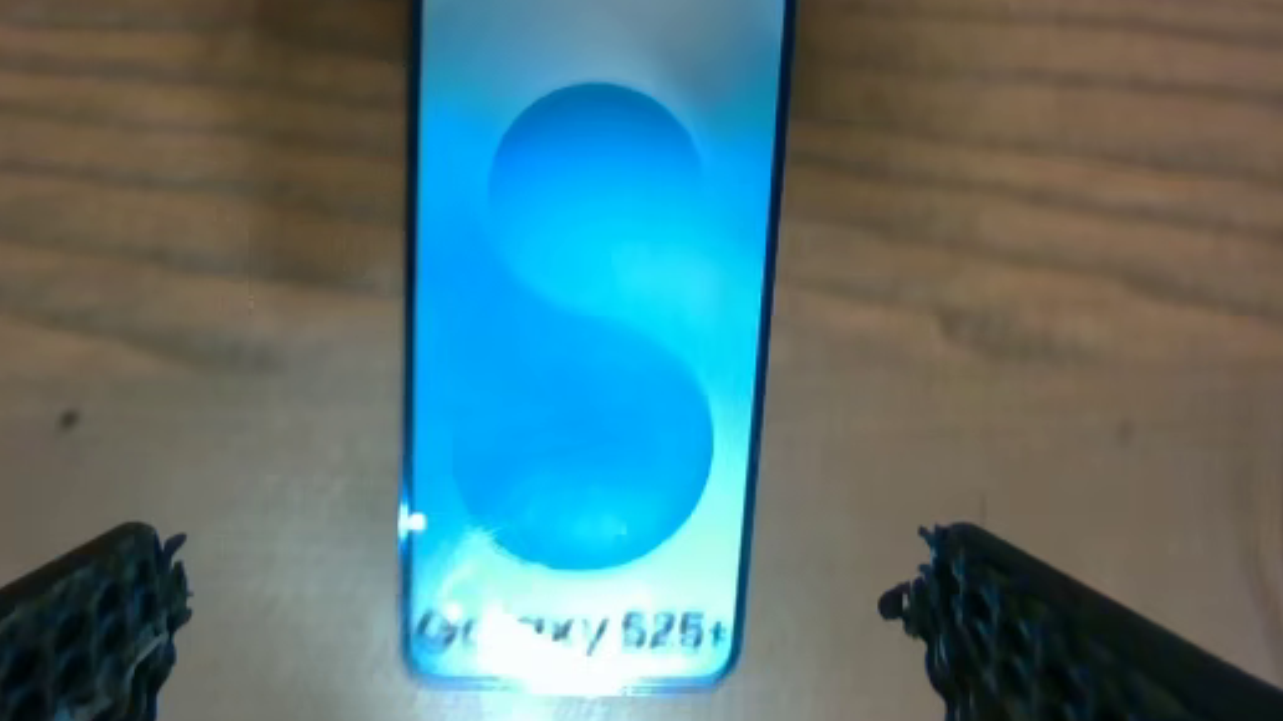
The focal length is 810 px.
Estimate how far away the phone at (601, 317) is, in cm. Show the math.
True size ≈ 7.3 cm
Opposite edges: (408, 309), (766, 324)
Size in pixels = √((766 - 408)² + (324 - 309)²) = 358 px
Depth = focal length · true size / size in pixels = 810 · 7.3 / 358 = 16.5 cm
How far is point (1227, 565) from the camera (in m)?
0.195
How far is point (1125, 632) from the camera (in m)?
0.069
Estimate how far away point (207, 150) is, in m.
0.163
